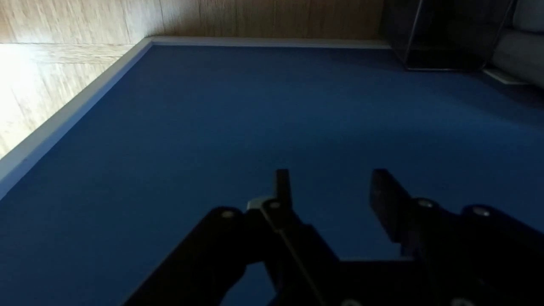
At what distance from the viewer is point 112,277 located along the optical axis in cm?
34.3

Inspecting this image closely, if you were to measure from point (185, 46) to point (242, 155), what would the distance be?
746mm

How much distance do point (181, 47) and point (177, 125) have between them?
1.941ft

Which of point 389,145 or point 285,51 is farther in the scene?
point 285,51

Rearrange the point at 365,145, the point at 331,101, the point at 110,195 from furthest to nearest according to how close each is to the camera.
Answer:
1. the point at 331,101
2. the point at 365,145
3. the point at 110,195

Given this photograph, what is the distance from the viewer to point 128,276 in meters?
0.345

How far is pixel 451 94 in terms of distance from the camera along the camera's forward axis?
2.600ft

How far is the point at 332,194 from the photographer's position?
0.463 m

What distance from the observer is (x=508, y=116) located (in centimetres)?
70.1

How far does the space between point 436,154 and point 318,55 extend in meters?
0.623

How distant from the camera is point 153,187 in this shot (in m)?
0.470

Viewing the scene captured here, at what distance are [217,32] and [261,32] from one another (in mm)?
165

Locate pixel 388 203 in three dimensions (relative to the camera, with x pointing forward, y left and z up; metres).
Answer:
(0.144, -0.053, -0.023)

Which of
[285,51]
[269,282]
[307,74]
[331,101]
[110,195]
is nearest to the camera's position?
[269,282]

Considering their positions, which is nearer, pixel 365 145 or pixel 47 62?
pixel 365 145

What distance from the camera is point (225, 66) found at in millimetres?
941

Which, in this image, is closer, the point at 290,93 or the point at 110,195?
the point at 110,195

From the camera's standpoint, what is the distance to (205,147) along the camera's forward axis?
0.563m

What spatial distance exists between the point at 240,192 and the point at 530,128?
632 mm

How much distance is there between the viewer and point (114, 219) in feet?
1.361

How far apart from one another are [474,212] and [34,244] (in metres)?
0.462

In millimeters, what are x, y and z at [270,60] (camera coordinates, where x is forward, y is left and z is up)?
(1008, 11, 304)

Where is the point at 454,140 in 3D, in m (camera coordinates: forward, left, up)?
(0.604, -0.349, 0.026)
